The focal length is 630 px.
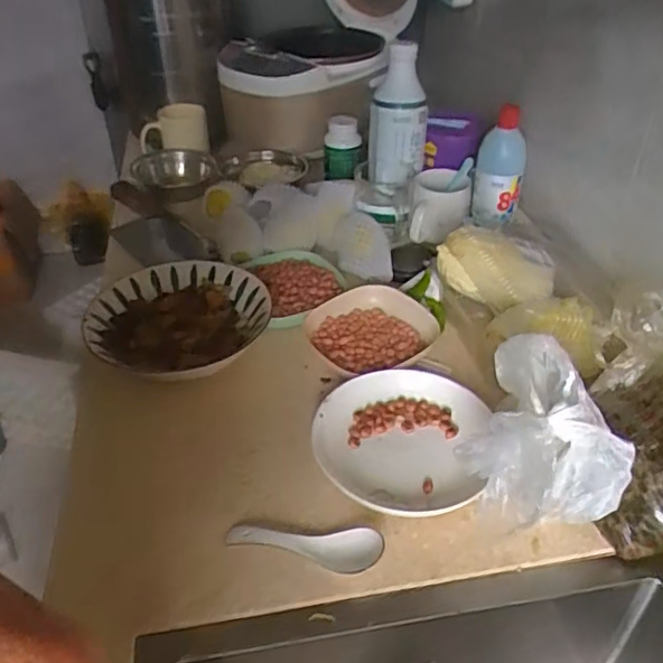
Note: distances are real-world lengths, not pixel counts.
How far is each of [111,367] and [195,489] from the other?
0.167 meters

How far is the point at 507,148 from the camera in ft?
2.646

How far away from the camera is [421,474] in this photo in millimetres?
592

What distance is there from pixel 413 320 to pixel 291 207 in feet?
0.878

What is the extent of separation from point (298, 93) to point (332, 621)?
0.841 metres

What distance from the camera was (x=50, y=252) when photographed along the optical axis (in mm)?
2575

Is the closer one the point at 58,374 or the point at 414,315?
the point at 414,315

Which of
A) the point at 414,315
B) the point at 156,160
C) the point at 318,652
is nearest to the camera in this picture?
the point at 318,652

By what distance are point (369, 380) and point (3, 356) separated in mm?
1357

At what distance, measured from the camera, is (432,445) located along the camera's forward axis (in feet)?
2.029

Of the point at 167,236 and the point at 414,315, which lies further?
the point at 167,236

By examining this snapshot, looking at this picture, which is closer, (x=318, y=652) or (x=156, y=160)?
(x=318, y=652)

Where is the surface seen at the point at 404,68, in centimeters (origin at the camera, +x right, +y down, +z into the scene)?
(9.9, -35.4, 85.3)

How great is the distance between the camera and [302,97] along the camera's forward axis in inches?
42.24

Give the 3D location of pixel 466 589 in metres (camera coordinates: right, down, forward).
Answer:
(0.110, 0.211, 0.518)

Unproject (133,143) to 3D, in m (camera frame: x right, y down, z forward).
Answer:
(-0.427, -0.405, 1.368)

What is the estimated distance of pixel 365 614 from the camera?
498mm

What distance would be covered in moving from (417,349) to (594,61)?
0.470 metres

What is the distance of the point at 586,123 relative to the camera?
879mm

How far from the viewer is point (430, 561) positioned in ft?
1.732

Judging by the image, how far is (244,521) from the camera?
565mm

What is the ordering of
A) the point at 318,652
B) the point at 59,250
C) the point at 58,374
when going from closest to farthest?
the point at 318,652 → the point at 58,374 → the point at 59,250

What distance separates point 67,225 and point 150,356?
2.020m
